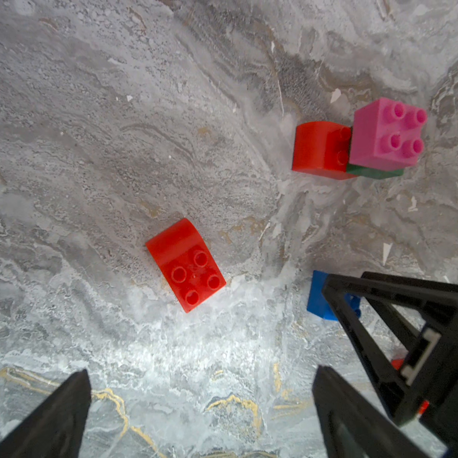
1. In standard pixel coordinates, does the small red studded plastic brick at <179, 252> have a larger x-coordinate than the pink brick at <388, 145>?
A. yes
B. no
B. no
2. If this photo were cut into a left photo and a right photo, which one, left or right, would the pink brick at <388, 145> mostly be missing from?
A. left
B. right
A. left
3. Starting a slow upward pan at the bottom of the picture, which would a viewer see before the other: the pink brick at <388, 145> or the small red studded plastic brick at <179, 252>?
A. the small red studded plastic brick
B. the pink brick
A. the small red studded plastic brick
